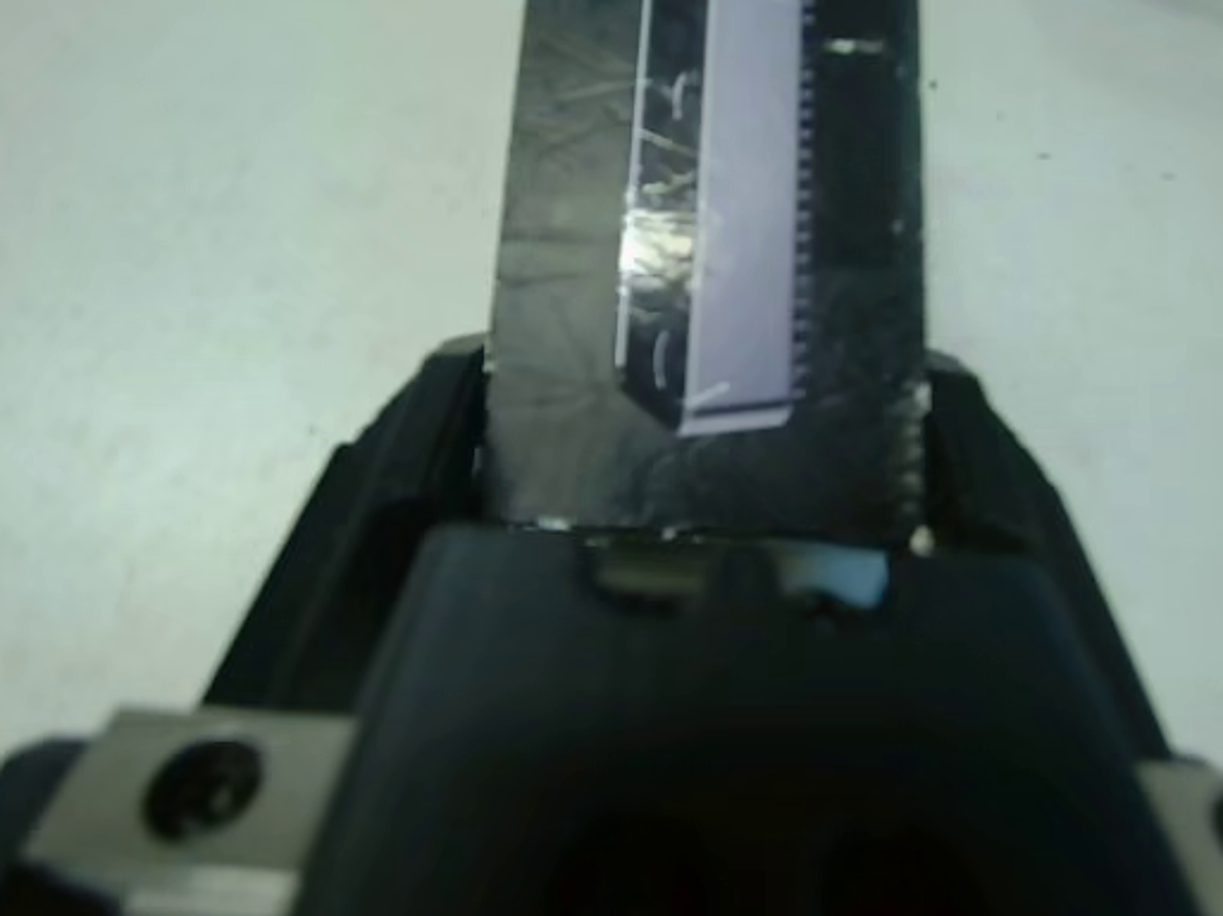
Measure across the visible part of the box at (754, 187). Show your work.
Real size ≈ 5.7 cm
Endpoints: (508, 182), (918, 191)
Apparent size = √((918 - 508)² + (191 - 182)²) = 410 px
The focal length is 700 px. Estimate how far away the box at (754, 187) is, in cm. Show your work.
Depth = focal length · real size / apparent size = 700 · 5.7 / 410 = 9.7 cm
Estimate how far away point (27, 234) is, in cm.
10.1
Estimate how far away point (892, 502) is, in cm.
8.4
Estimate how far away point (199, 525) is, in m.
0.09
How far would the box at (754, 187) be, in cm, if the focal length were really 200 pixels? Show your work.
Depth = focal length · real size / apparent size = 200 · 5.7 / 410 = 2.8 cm
